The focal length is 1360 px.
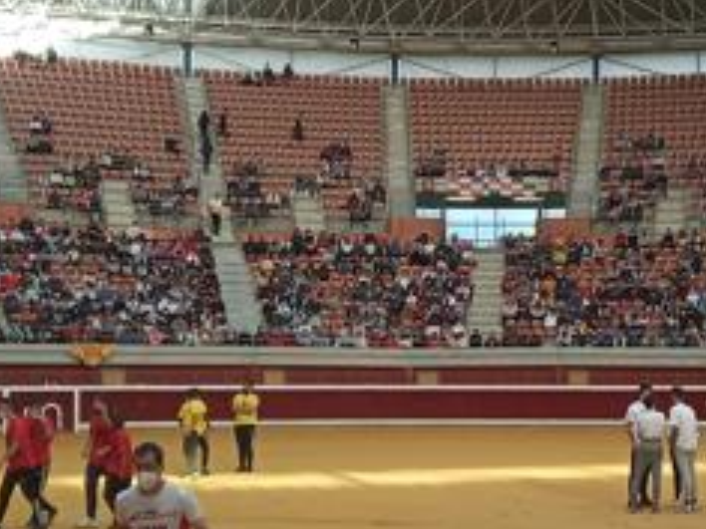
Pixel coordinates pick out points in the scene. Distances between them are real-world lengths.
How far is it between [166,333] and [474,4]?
18.5 metres

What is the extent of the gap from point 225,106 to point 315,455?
2521cm

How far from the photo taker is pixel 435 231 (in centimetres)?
4743

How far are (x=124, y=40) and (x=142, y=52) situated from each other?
855 millimetres

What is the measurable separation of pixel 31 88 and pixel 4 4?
305 centimetres

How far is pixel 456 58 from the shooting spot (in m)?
53.6

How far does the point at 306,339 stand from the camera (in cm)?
4088

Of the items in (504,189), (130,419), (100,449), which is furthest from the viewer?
(504,189)

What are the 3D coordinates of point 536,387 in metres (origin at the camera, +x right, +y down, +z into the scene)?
(5.44, 3.63, 39.70)

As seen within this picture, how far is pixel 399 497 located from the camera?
19616mm

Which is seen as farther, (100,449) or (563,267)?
(563,267)

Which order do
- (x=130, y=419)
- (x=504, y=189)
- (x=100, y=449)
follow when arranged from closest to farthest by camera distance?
(x=100, y=449) → (x=130, y=419) → (x=504, y=189)

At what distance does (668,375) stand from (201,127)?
19037 millimetres

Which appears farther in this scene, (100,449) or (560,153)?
(560,153)

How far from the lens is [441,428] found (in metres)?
37.7

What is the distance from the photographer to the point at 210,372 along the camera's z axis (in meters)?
39.6

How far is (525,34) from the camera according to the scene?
169ft

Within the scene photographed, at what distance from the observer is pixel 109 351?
3901 centimetres

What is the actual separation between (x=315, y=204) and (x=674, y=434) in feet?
102

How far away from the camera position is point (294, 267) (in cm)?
4448

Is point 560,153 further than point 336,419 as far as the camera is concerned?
Yes

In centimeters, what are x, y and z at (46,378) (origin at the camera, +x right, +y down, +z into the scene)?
(-823, 309, 3795)

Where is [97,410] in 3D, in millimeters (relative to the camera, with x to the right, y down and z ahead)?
(-2973, 1726, 16373)
